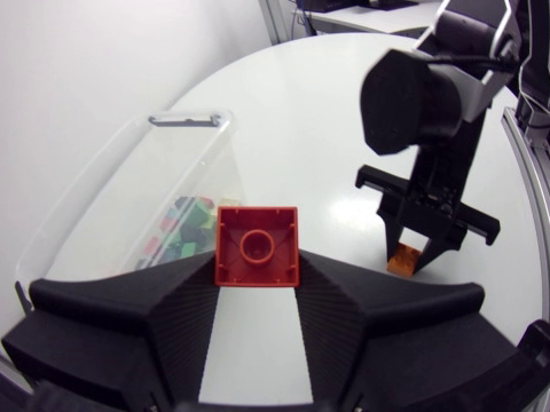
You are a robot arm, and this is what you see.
how far is the surface at [180, 136] from the surface at [434, 175] in real life
Options: 5.4 in | 7.9 in | 16.4 in | 11.3 in
11.3 in

Let me know the depth of the surface at [454, 133].
Options: 10.3 in | 5.6 in
5.6 in

depth from camera for the surface at [320, 173]
Options: 22.2 in | 31.2 in | 15.9 in
15.9 in

The surface at [328, 38] — depth?
Options: 61.6 in | 30.7 in
30.7 in

